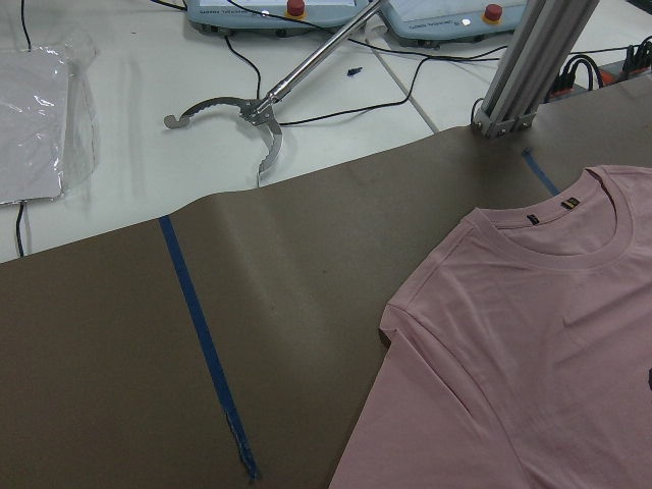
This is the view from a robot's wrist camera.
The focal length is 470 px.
<question>the point at x=546, y=387 or the point at x=492, y=156 nearer to camera</question>
<answer>the point at x=546, y=387</answer>
<question>Looking at this photo, what's the depth of the point at x=446, y=273? A rough figure will do.</question>
<answer>~0.45m</answer>
<question>What is the true 3D distance from the point at x=433, y=15 to the point at x=571, y=186? A rough figure will do.</question>
<answer>~0.45m</answer>
<question>quick q: the point at x=474, y=319 farther from cam than the point at x=571, y=186?</question>
<answer>no</answer>
<question>What's the camera depth reading for the point at x=495, y=372? A rough figure will do.</question>
<answer>~0.40m</answer>
